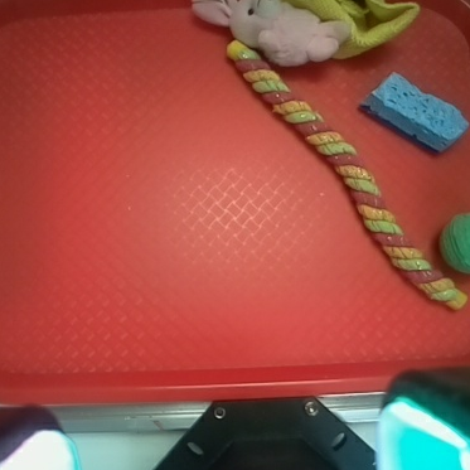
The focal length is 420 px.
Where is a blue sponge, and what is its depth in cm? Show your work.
Pixel: (415, 110)
Edge pixels: (375, 89), (459, 138)
Span in the image = √((459 - 375)² + (138 - 89)²) = 97 px
Actual span ≈ 6.8 cm
Distance from the camera = focal length × actual span / span in the image = 420 × 6.8 / 97 = 29.4 cm
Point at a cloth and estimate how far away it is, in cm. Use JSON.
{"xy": [349, 5], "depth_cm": 28.1}
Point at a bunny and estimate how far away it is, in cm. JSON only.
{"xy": [274, 27], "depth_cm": 28.2}
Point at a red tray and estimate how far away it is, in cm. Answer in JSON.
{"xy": [103, 231], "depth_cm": 29.0}
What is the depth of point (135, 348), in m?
0.28
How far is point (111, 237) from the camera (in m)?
0.29
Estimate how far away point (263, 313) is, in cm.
28.8
